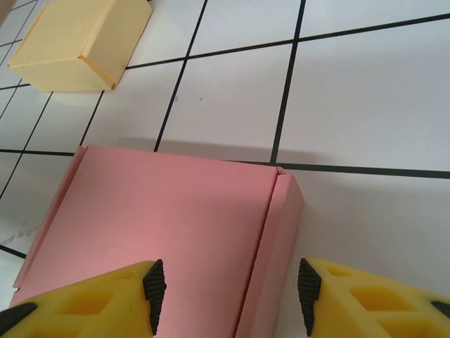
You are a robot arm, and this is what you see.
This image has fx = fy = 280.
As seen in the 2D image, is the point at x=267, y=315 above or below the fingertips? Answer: below
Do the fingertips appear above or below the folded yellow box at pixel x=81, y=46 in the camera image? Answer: below
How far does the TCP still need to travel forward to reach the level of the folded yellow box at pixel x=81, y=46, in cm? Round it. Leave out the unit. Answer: 21
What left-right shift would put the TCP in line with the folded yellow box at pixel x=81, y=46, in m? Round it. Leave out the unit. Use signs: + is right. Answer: -0.14
